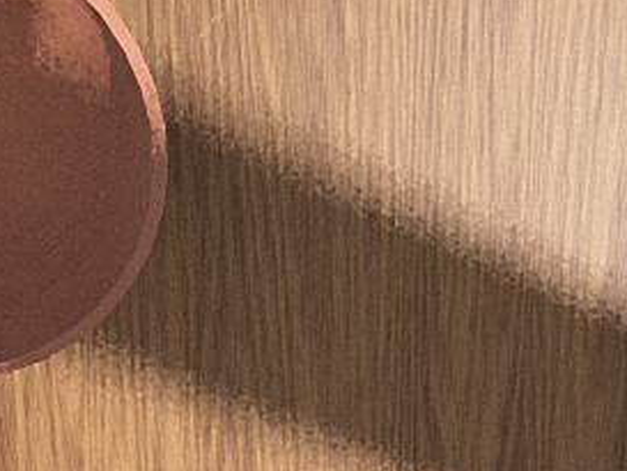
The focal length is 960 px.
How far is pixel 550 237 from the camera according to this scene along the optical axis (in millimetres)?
250

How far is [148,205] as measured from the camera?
8.17 inches

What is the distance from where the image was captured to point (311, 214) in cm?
24.3

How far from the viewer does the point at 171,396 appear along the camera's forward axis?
0.846ft

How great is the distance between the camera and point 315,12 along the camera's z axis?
0.227 metres

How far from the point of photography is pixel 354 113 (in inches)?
9.28
